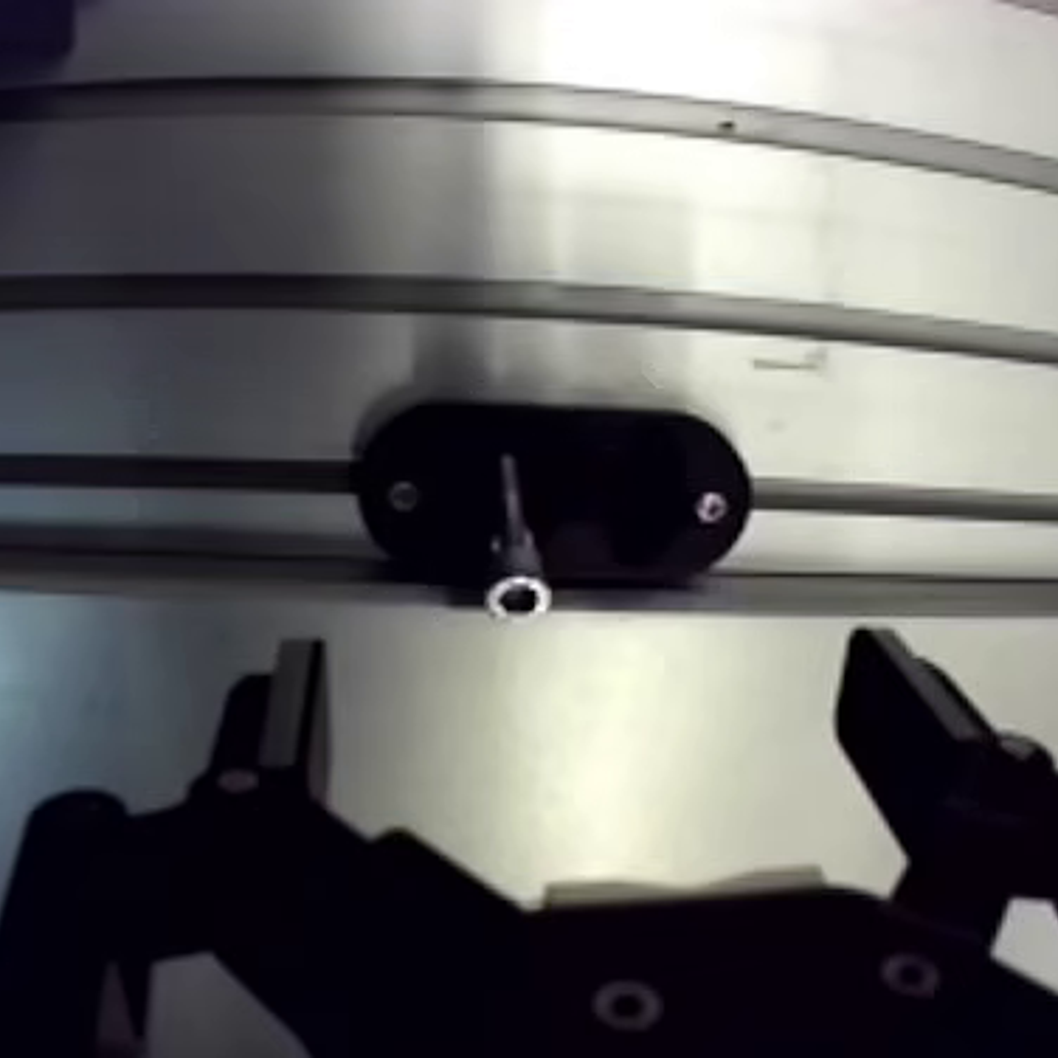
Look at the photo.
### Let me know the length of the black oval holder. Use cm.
10.6 cm.

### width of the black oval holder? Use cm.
4.7 cm.

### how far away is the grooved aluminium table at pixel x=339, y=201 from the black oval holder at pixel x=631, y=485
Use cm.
10.3 cm.

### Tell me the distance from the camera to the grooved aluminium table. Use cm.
25.4 cm.

